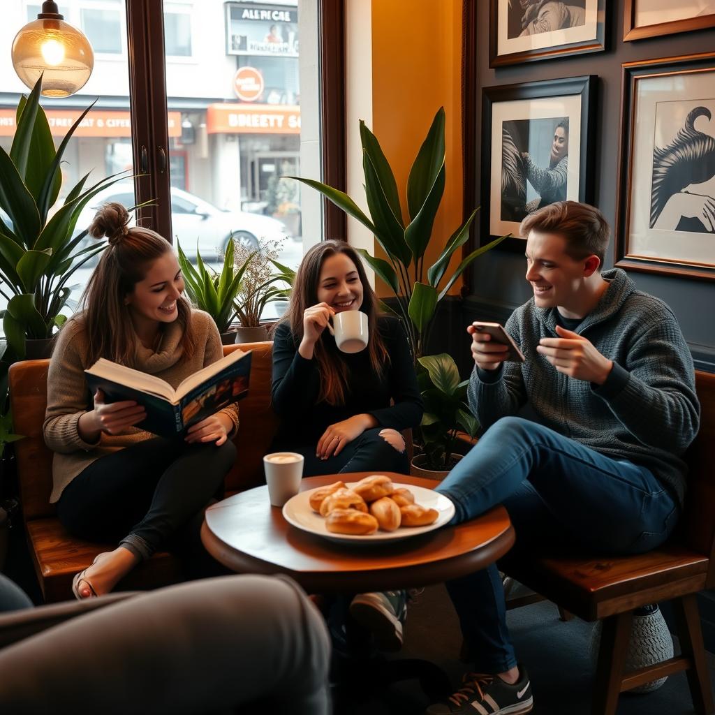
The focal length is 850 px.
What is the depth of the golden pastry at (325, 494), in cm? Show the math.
Edges: (342, 481), (313, 511)
True size ~ 8.5 cm
Size in the image = sqrt((342 - 313)**2 + (511 - 481)**2) = 42 px
Distance = focal length * true size / size in the image = 850 * 8.5 / 42 = 172.0 cm
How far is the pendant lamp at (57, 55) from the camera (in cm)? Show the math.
Edges: (24, 26), (81, 89)
True size ~ 25.8 cm
Size in the image = sqrt((81 - 24)**2 + (89 - 26)**2) = 85 px
Distance = focal length * true size / size in the image = 850 * 25.8 / 85 = 258.0 cm
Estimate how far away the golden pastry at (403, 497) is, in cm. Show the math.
Edges: (390, 497), (414, 497)
True size ~ 4.7 cm
Size in the image = 414 - 390 = 24 px
Distance = focal length * true size / size in the image = 850 * 4.7 / 24 = 166.5 cm
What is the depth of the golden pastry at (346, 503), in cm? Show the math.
Edges: (320, 511), (367, 506)
True size ~ 9.4 cm
Size in the image = sqrt((367 - 320)**2 + (511 - 506)**2) = 47 px
Distance = focal length * true size / size in the image = 850 * 9.4 / 47 = 170.0 cm
